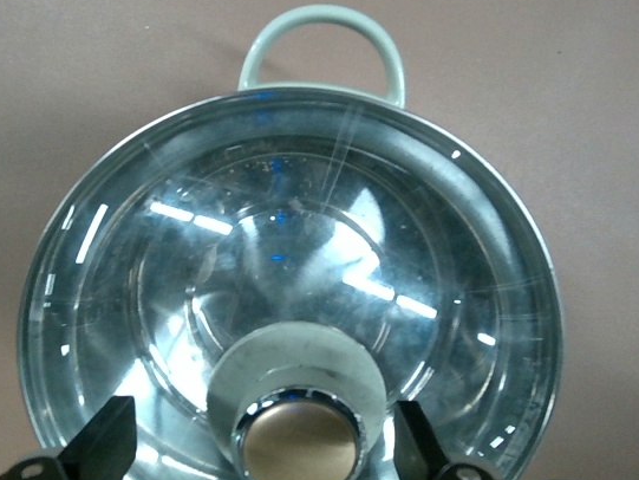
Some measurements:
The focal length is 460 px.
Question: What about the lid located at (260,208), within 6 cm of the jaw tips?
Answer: No.

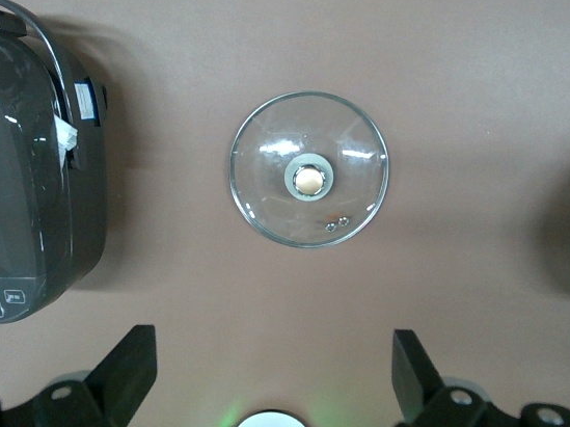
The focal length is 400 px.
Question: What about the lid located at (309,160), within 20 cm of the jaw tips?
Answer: No.

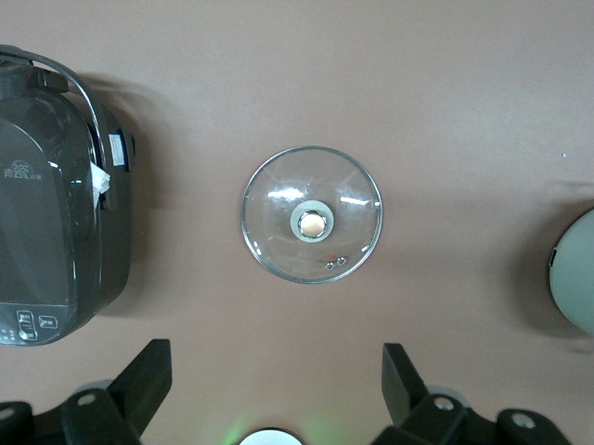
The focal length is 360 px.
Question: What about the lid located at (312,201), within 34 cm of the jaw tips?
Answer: No.

